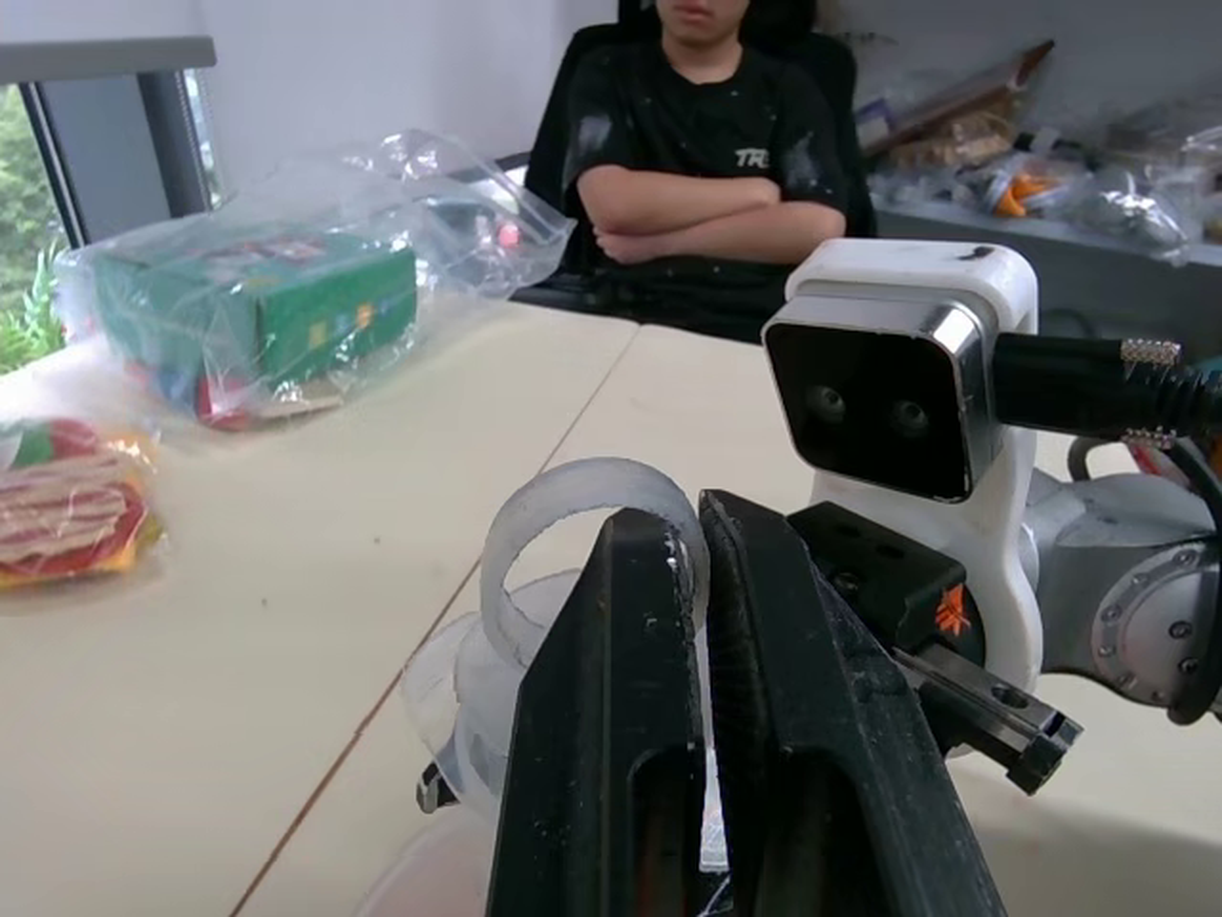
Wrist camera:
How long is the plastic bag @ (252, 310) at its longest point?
close to 33.3 cm
